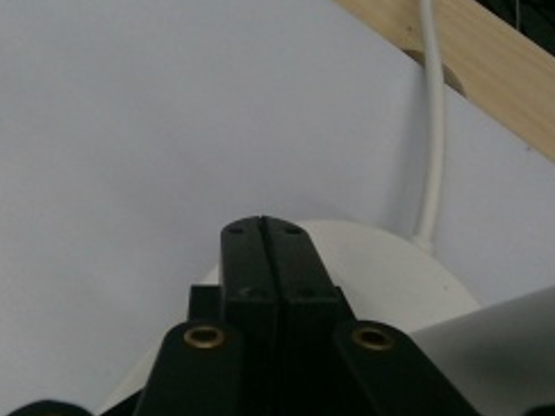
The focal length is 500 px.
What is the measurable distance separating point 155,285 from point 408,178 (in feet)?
0.35

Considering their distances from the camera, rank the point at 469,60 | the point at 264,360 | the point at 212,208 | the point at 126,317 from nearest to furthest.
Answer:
1. the point at 264,360
2. the point at 126,317
3. the point at 212,208
4. the point at 469,60

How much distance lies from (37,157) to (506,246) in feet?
0.57

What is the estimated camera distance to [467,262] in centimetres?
19.1

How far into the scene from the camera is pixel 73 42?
0.18 m

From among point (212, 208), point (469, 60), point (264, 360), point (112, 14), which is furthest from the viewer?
point (469, 60)

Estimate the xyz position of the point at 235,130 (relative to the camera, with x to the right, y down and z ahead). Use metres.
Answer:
(-0.016, -0.029, 0.184)

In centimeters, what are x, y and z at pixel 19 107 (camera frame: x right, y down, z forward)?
(-8.9, -3.5, 16.1)

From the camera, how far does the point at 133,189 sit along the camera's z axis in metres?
0.16

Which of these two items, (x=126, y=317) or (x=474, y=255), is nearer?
(x=126, y=317)

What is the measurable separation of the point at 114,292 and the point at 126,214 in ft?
0.09

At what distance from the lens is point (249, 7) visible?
0.21 metres

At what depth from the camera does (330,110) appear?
0.663 ft

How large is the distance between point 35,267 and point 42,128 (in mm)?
50

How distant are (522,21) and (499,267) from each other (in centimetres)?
130.6

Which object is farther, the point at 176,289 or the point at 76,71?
the point at 76,71

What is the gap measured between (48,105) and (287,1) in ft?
0.38

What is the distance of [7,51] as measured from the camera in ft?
0.55

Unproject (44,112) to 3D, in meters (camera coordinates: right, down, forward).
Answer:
(-0.081, -0.033, 0.163)

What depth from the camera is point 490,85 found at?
25.7 centimetres

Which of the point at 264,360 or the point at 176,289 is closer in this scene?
the point at 264,360

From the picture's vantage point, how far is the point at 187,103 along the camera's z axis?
18.3 cm

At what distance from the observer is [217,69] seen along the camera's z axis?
19.4cm
